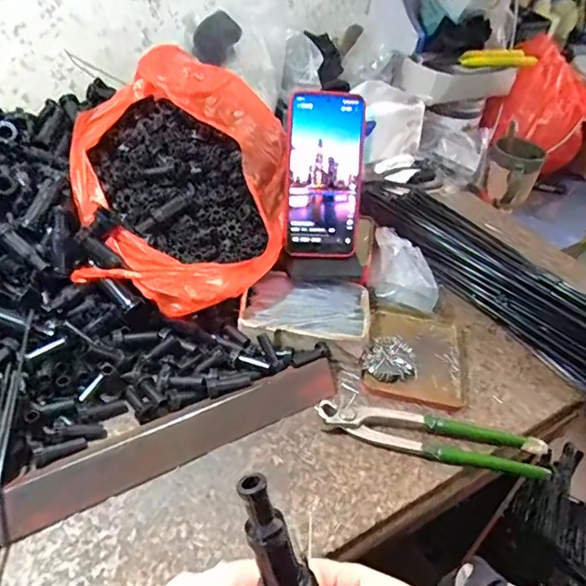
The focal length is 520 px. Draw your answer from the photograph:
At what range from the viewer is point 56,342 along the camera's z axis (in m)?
0.440

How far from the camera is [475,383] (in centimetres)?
52.6

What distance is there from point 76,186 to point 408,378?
37.4cm

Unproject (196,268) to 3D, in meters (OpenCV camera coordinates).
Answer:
(-0.091, -0.023, 0.493)

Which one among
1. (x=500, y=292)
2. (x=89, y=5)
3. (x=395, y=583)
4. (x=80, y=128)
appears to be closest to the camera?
(x=395, y=583)

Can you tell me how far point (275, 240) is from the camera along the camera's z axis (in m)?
0.511

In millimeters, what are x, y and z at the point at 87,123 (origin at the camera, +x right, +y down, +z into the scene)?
(-208, -172, 532)

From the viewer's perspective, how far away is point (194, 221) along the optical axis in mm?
539

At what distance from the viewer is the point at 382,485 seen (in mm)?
429

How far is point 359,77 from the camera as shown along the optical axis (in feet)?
2.640

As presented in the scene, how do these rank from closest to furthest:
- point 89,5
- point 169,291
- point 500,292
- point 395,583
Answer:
point 395,583 < point 169,291 < point 500,292 < point 89,5

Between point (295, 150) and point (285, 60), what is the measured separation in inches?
11.94

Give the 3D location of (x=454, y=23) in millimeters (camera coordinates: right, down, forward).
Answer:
(275, -457, 890)

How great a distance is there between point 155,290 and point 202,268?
48mm

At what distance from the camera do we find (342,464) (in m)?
0.441

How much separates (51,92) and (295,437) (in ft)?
1.910

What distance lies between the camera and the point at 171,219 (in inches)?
20.82

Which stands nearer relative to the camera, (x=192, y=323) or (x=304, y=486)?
(x=304, y=486)

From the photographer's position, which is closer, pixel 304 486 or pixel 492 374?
pixel 304 486

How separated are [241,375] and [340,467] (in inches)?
4.68

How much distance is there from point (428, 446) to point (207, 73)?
0.444 meters

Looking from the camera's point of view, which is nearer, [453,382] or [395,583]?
[395,583]

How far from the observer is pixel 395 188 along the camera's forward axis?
787 millimetres
